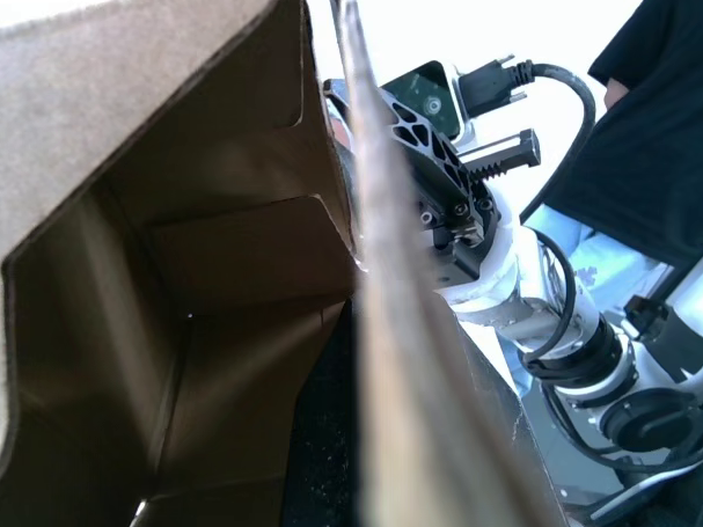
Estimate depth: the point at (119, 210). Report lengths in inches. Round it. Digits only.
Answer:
5
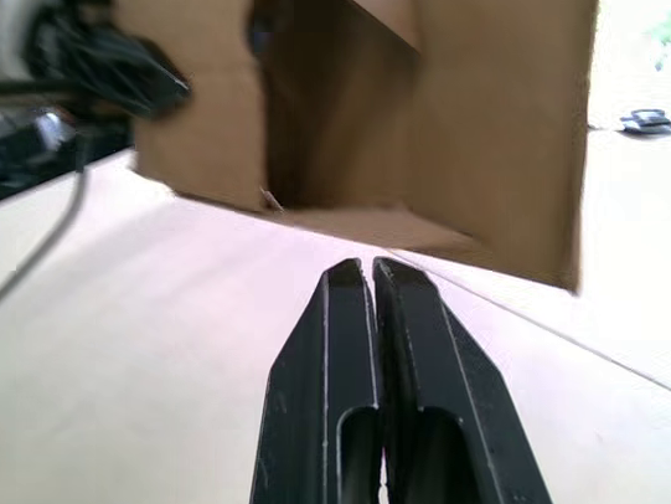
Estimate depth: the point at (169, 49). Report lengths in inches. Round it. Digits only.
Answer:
7
